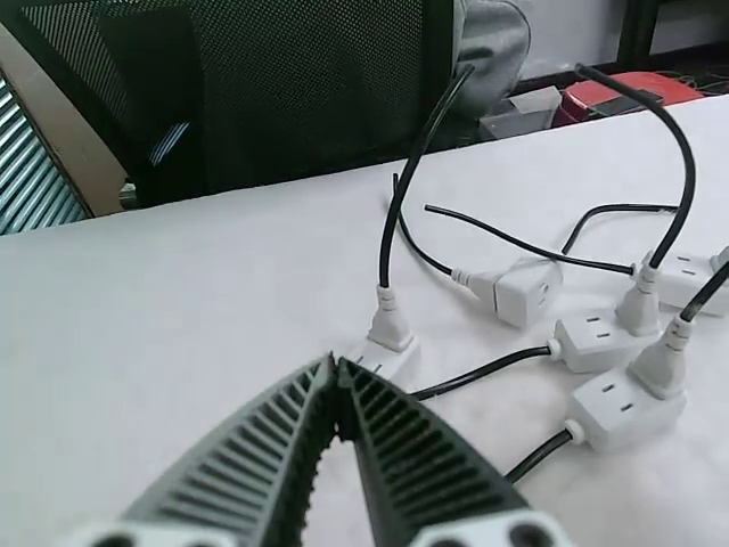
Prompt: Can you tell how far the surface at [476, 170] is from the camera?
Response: 35.7 cm.

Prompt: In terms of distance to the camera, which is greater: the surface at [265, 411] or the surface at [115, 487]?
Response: The surface at [115, 487].

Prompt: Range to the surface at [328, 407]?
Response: 12.0 cm.

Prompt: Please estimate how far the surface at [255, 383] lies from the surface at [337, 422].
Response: 14.3 cm.

